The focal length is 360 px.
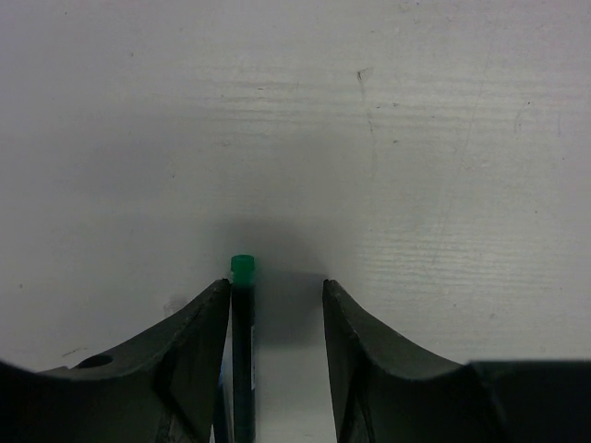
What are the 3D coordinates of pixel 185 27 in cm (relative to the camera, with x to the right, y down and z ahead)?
(-4.2, -7.1, 12.9)

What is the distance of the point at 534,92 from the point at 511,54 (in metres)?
0.016

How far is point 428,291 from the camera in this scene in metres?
0.151

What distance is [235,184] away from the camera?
0.142 meters

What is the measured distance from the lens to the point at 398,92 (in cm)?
13.3

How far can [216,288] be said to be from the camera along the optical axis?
0.415 ft

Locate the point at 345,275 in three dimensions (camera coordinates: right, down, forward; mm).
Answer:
(19, 21, 150)

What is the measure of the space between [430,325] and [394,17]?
0.123 metres

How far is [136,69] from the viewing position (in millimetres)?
133

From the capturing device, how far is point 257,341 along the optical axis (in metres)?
0.158

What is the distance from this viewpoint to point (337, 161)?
0.139m

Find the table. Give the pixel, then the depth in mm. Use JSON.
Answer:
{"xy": [416, 138], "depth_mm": 137}

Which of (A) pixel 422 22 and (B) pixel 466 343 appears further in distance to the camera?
(B) pixel 466 343

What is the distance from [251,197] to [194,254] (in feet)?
0.113

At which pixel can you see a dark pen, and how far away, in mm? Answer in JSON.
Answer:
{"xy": [243, 360], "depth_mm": 155}

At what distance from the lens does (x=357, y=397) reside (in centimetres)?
6.9

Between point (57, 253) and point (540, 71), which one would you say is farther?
point (57, 253)

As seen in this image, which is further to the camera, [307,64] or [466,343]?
[466,343]

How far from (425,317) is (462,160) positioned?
0.067 meters
